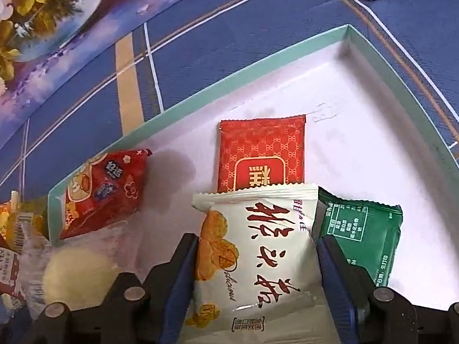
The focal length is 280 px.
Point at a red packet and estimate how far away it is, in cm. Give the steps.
Location: (262, 151)
Edges: (220, 156), (304, 150)
Apparent span = √((304 - 220)² + (156 - 150)²) = 84 px
True span ≈ 5.6 cm
Distance from the camera = focal length × true span / apparent span = 280 × 5.6 / 84 = 18.7 cm
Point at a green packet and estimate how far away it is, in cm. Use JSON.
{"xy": [366, 228], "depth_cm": 13.4}
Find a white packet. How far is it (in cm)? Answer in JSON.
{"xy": [259, 300], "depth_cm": 9.6}
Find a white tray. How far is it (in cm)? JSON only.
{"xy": [371, 145], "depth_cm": 17.1}
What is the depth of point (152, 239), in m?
0.195
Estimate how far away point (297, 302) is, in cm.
9.6
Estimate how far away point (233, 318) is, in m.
0.093
